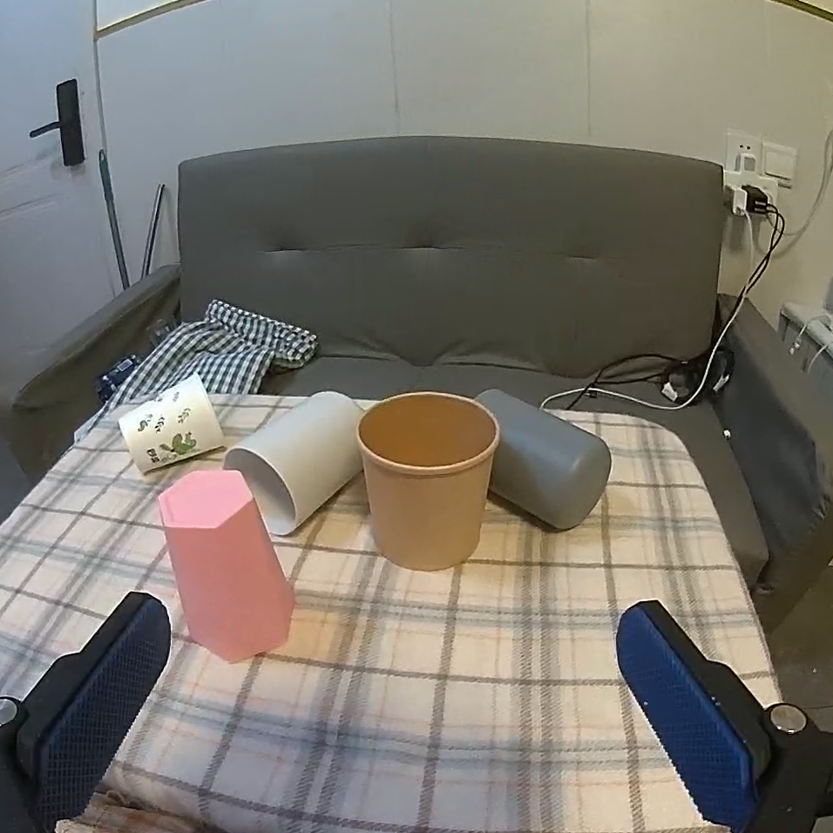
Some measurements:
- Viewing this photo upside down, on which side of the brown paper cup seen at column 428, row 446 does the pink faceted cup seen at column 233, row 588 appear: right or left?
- Right
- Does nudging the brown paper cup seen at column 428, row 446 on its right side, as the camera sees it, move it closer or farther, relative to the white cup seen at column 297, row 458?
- Closer
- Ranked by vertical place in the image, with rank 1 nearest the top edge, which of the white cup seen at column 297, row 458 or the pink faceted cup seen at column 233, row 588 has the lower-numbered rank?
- The white cup
